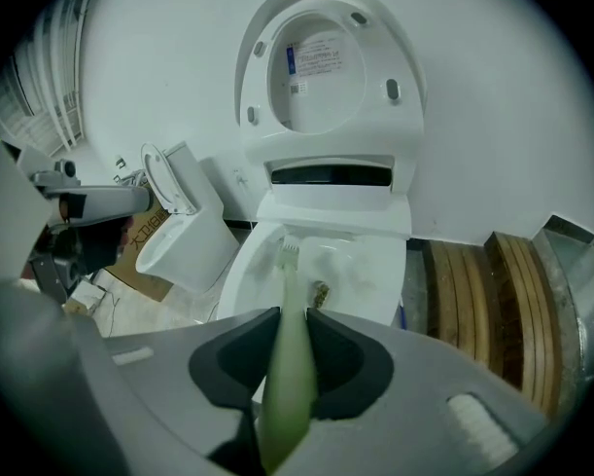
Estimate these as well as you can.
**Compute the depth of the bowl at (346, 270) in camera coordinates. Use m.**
0.427 m

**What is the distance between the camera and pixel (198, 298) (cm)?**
78.4 cm

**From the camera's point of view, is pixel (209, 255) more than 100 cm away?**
no

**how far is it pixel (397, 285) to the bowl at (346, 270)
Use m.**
0.193 m

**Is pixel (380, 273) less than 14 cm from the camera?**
no

